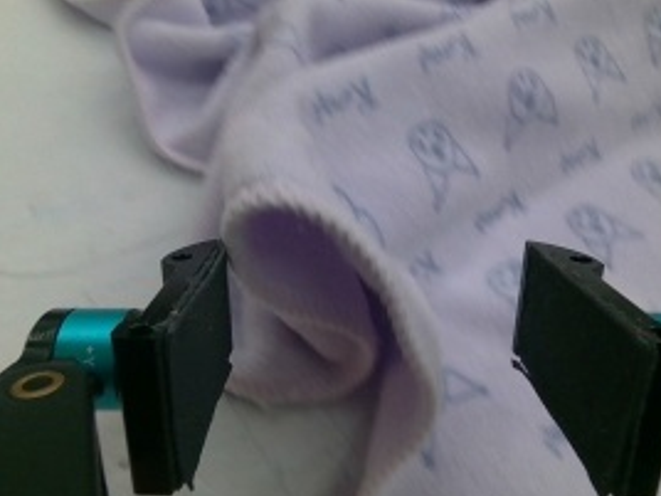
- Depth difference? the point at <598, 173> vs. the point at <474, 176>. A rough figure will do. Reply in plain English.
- That's about 3 centimeters.
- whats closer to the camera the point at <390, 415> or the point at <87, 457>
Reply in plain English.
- The point at <87, 457>.
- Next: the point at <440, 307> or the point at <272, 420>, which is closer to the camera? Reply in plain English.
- Looks like the point at <272, 420>.
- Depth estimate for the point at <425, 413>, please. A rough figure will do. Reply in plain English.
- Estimated at 9 centimeters.
